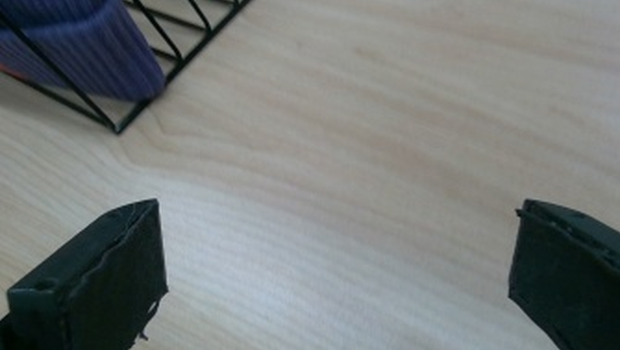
Query: Tell me if pixel (352, 293) is beyond 3 inches from the camera.
Result: yep
Query: depth of pixel (261, 245)
Use inches. A rough figure will do.
Result: 8 inches
Query: Work out how far pixel (150, 63) is from the camera's viewpoint. Use inches. A rough figure will do.
Result: 9 inches
Query: For pixel (26, 99) and pixel (76, 249), whose distance to the camera is larger?
Result: pixel (26, 99)
